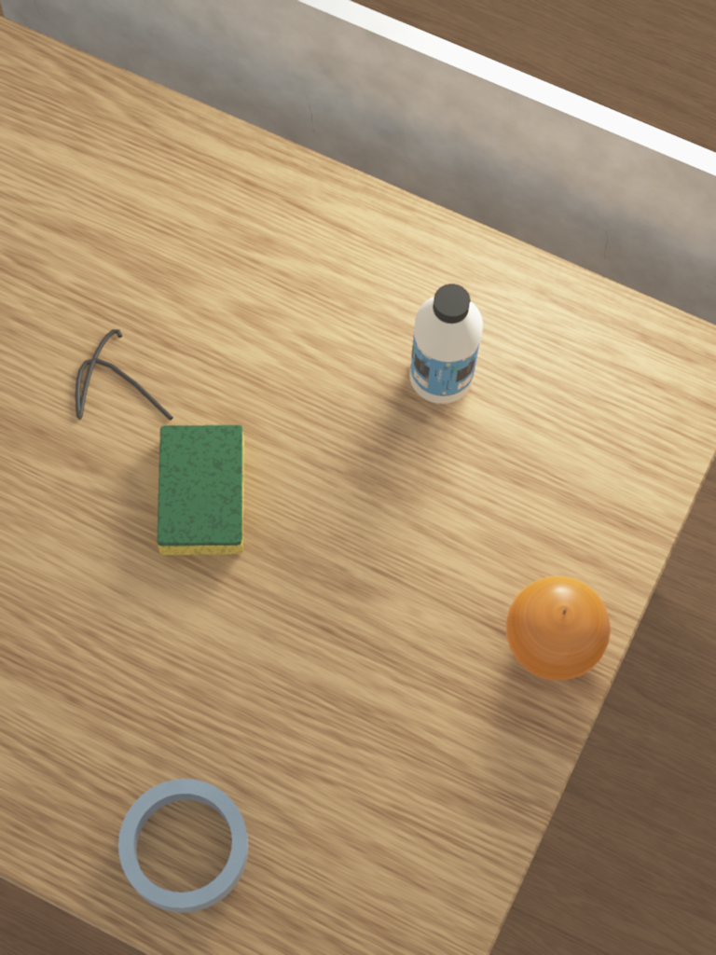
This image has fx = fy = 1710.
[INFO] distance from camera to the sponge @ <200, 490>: 4.7 feet
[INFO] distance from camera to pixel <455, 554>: 4.7 feet
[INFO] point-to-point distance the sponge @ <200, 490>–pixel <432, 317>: 0.8 feet
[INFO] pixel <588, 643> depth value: 4.4 feet
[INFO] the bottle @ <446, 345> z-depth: 4.6 feet
